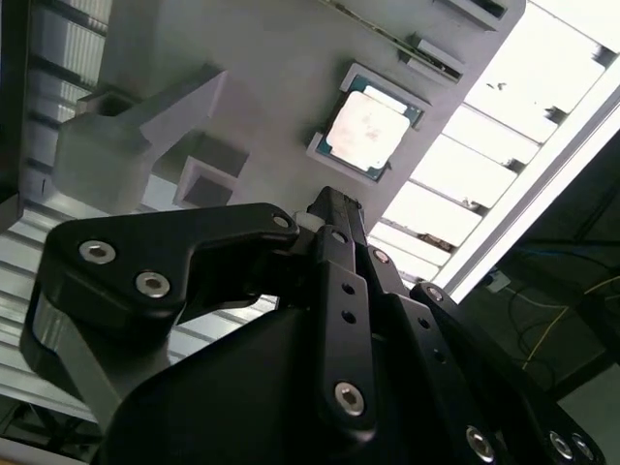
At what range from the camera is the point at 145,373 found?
6.6 cm

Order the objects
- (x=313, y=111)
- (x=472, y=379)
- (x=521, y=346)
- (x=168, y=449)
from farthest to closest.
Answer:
(x=521, y=346)
(x=313, y=111)
(x=472, y=379)
(x=168, y=449)

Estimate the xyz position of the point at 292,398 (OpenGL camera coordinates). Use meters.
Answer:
(-0.003, -0.030, -0.067)

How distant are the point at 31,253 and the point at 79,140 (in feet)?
0.92

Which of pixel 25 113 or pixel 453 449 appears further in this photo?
pixel 25 113

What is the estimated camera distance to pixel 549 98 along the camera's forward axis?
0.812ft

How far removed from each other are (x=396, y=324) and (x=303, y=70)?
0.20 m

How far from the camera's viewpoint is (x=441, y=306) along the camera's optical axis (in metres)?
0.11

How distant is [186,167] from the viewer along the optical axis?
0.24 meters

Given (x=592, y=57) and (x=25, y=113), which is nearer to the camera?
(x=592, y=57)

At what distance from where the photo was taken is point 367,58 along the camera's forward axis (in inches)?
9.28

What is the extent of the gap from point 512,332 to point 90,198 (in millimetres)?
1643

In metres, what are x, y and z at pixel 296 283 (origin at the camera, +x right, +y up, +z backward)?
(-0.003, -0.015, -0.111)

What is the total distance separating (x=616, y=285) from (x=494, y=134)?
141.7 centimetres

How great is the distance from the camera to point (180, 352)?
0.40m

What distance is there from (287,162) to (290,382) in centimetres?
21.8

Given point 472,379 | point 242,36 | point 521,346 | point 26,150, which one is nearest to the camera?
point 472,379

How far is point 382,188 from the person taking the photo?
281 mm

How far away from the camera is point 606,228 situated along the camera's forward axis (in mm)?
1169

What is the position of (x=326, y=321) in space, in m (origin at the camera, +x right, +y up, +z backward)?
(0.004, -0.018, -0.078)

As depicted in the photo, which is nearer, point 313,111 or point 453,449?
point 453,449

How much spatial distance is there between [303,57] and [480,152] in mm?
139

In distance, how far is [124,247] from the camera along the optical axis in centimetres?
7.5
